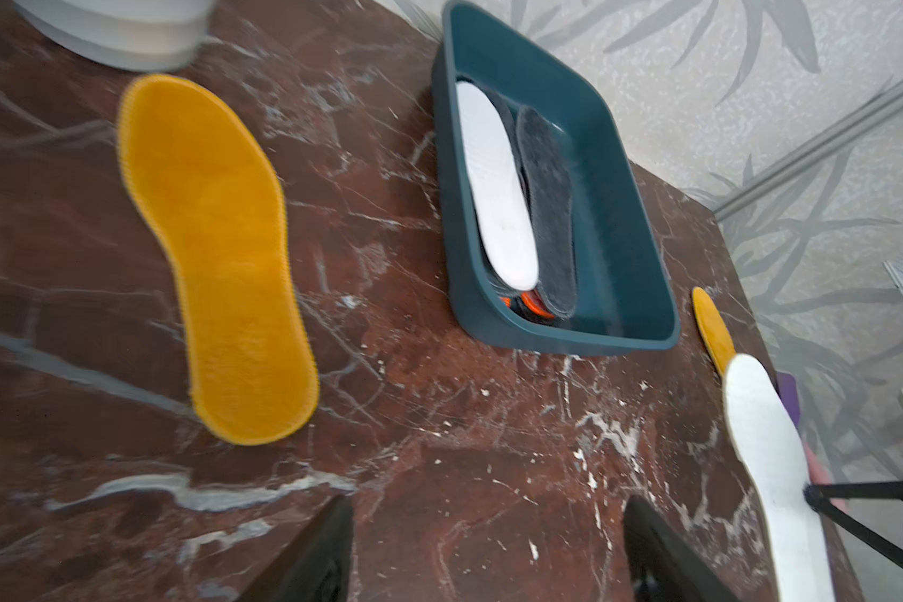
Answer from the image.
[request] Would a small rightward step of the gripper, as seen by the wrist camera, shrink its side-to-side gap to the grey felt insole near (549, 190)?
[reply] yes
[request] If I flick the yellow insole near (200, 179) sideways toward whichever left-or-right border of the image is farthest, does it go right or left?
[reply] right
[request] From which side of the photo should a sideways-moving cover start so that the white insole near (503, 217) stays visible longer than the yellow insole near (200, 179), left or right?
[reply] left
